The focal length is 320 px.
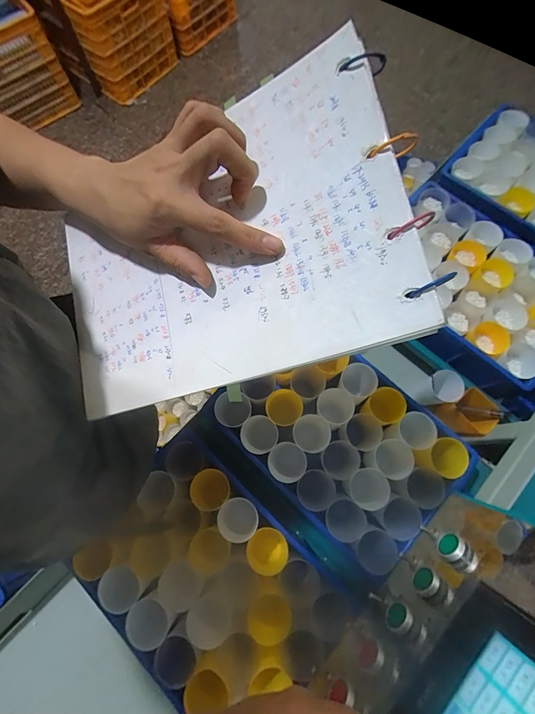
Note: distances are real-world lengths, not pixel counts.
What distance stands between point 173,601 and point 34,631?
639 millimetres

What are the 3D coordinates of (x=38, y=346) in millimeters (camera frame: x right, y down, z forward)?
(-173, -8, 243)

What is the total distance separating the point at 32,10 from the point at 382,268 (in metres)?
1.96

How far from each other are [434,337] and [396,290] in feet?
1.65

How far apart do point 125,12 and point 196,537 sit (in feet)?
6.15

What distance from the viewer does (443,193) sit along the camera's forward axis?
0.70 metres

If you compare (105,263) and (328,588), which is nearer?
(105,263)

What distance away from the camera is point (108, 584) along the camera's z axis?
48.1cm

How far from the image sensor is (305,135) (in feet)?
0.71

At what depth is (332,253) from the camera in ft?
0.67

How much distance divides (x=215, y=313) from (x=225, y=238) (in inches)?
2.21

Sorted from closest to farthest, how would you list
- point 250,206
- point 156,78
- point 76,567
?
point 250,206
point 76,567
point 156,78

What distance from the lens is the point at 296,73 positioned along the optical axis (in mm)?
214

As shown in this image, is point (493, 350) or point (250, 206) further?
point (493, 350)

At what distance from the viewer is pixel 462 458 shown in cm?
52.6

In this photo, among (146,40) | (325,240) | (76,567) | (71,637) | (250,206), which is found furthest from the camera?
(146,40)

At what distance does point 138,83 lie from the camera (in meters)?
1.50

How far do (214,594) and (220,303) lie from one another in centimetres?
48.2

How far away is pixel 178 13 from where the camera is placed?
139.2 cm

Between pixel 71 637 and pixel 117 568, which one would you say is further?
pixel 71 637

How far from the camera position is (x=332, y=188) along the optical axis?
20.2cm

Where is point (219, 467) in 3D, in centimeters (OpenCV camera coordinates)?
(-8.1, 18.4, 54.1)

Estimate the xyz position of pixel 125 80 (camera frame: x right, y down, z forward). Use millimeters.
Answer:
(-647, -1256, 1471)
